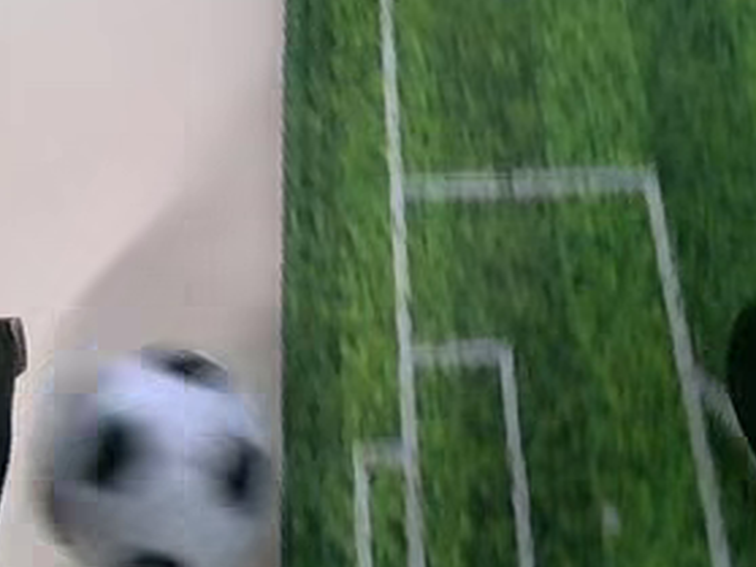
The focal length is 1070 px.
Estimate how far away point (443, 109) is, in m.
0.128
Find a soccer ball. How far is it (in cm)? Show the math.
Location: (155, 467)
Opposite edges: (47, 469), (269, 469)
Apparent size = 269 - 47 = 222 px
Physical size ~ 2.0 cm
Distance from the camera = focal length * physical size / apparent size = 1070 * 2.0 / 222 = 9.6 cm
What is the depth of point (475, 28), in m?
0.133
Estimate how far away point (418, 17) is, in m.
0.134
